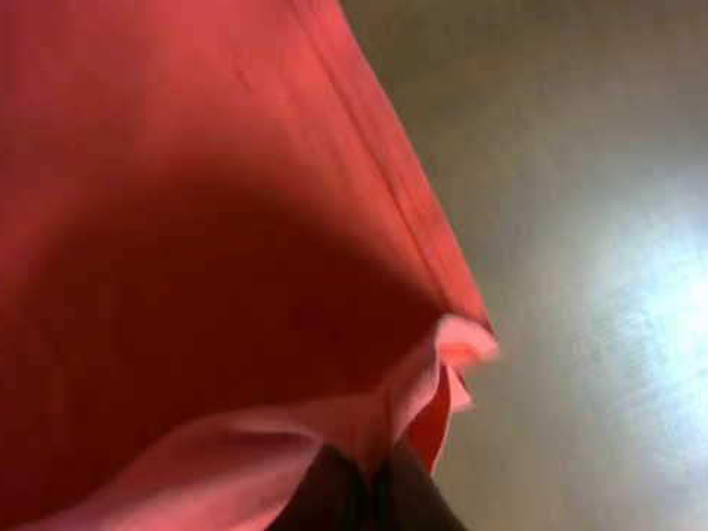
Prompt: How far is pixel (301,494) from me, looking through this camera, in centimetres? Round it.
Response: The depth is 6 centimetres.

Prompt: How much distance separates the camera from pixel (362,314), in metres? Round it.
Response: Estimated at 0.19 metres.

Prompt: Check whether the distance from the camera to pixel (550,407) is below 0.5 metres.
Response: Yes.

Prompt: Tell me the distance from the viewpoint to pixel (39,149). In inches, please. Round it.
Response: I'd estimate 7 inches.

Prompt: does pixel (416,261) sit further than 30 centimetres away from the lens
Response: No.

